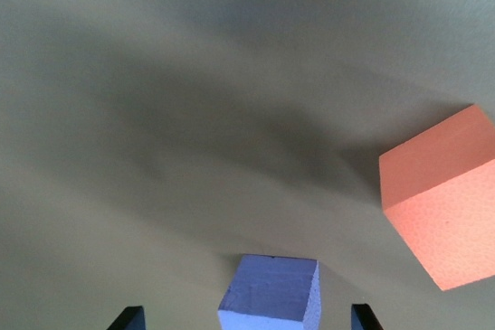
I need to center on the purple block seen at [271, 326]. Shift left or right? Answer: Should be right.
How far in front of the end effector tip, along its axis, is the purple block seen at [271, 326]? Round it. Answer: Still 7 cm.
